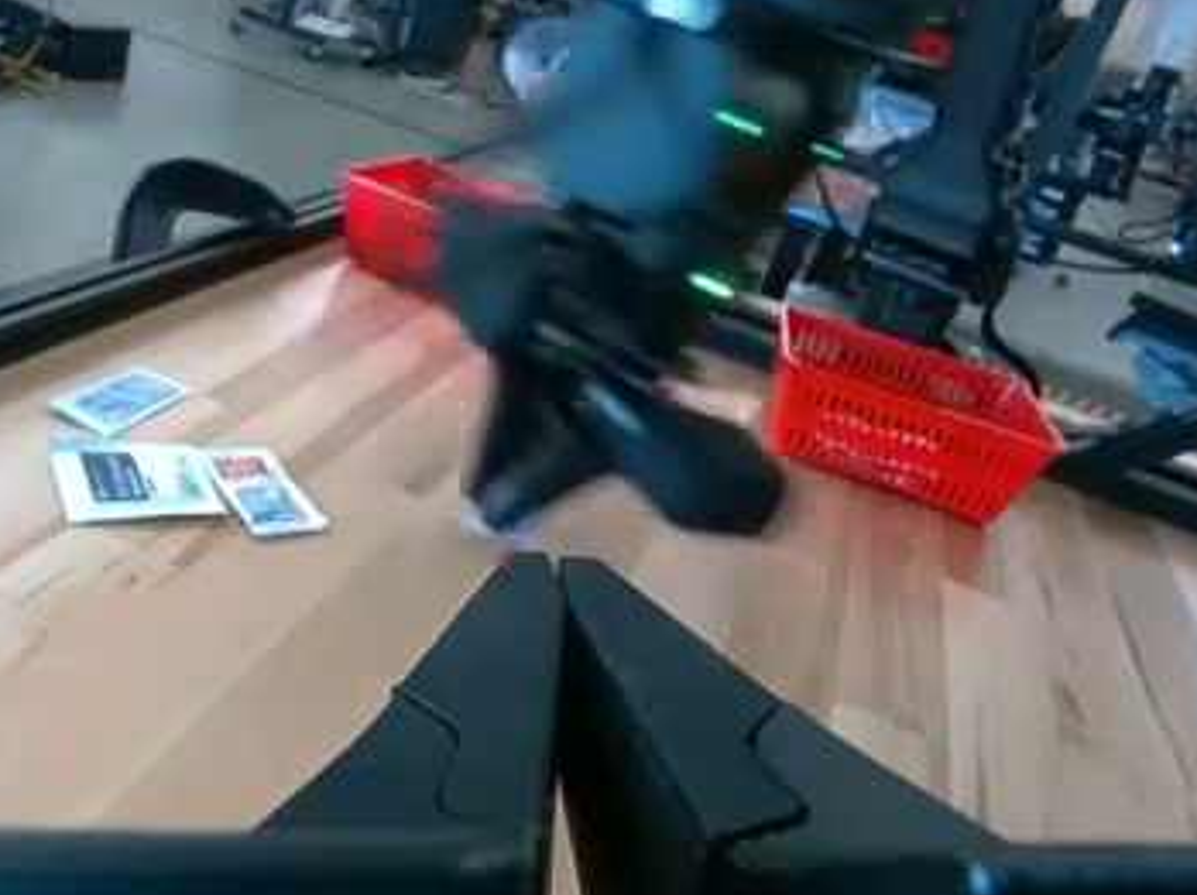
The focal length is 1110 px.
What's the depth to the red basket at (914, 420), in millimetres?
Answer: 572 millimetres.
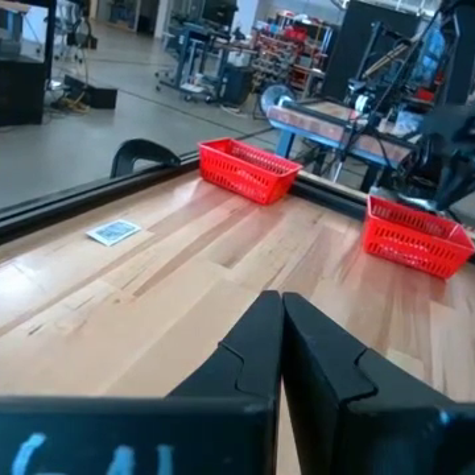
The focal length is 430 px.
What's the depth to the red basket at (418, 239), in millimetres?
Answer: 581 millimetres.
